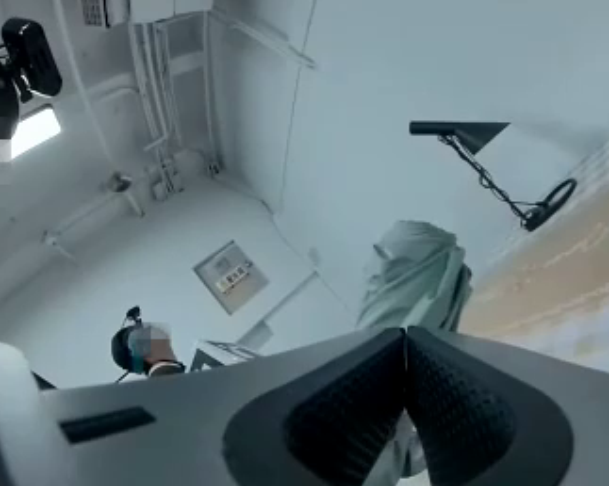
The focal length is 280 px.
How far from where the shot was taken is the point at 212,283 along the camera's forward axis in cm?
251.5

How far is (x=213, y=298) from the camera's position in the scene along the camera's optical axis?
97.29 inches

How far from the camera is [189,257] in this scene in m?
2.567

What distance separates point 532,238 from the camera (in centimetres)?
61.8

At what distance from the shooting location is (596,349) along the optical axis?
21.9 cm

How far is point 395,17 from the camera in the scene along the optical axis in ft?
2.788

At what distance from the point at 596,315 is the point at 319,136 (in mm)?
1593

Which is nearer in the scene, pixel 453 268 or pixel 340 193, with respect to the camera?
pixel 453 268

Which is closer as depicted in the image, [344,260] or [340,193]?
[340,193]

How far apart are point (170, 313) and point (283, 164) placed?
1.487 meters

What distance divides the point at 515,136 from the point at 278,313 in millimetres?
2215

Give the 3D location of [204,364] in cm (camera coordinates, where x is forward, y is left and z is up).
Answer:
(25.1, 8.8, -10.3)

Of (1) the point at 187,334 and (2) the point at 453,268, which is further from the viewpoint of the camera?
(1) the point at 187,334

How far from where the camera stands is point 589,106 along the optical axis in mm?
510

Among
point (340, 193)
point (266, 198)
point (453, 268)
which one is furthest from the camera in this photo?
point (266, 198)

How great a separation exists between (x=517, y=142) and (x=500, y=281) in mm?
553

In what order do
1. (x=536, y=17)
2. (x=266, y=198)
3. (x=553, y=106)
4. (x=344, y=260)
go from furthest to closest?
(x=266, y=198)
(x=344, y=260)
(x=553, y=106)
(x=536, y=17)

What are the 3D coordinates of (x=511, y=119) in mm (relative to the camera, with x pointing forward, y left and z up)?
(749, -707, 426)

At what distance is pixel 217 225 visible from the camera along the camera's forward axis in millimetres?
2714

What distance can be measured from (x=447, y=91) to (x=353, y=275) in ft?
5.575

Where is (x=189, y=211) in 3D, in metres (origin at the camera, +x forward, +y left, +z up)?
(2.721, 1.069, 0.262)

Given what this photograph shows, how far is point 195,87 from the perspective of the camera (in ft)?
7.109

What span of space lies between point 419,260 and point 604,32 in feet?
3.080
